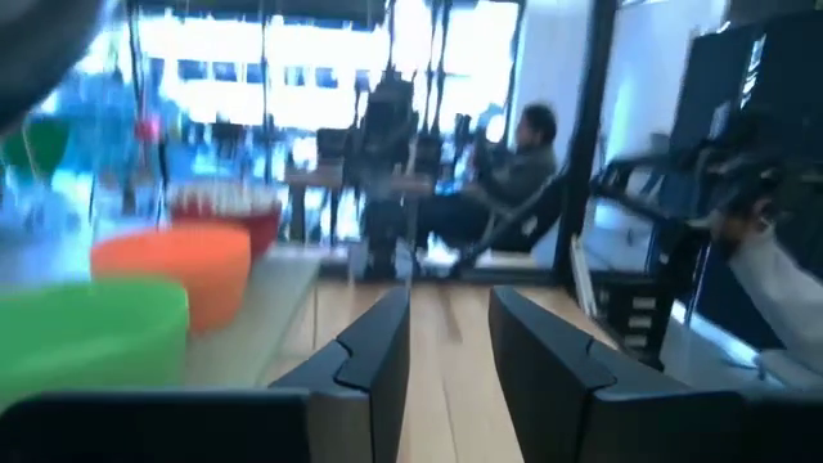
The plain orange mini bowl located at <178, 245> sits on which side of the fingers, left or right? left
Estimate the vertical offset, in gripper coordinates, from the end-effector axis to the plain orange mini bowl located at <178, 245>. 8.6 cm down
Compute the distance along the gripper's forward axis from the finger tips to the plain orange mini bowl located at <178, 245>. 26.6 cm
